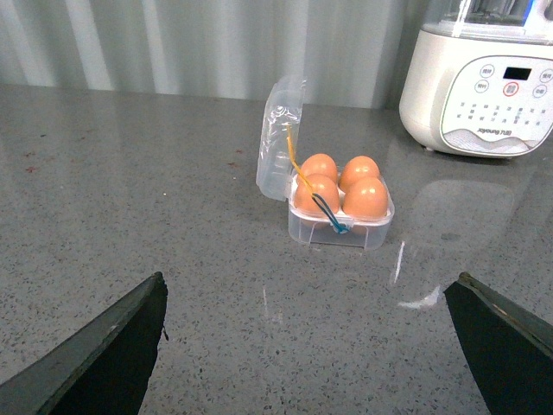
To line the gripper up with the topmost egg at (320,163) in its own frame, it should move 3.7 cm right and 6.4 cm down.
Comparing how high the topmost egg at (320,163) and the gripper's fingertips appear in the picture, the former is higher.
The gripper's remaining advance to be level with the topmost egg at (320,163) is 25.2 cm.
